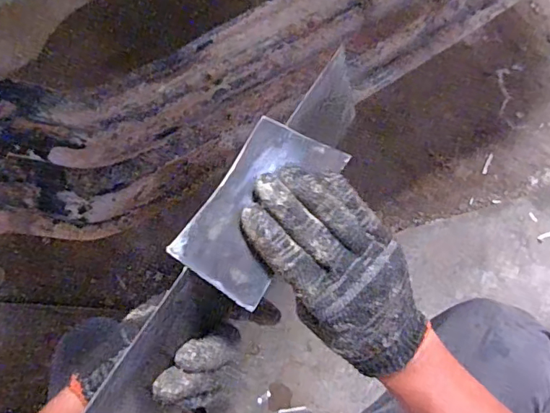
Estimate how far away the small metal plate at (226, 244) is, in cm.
32.7
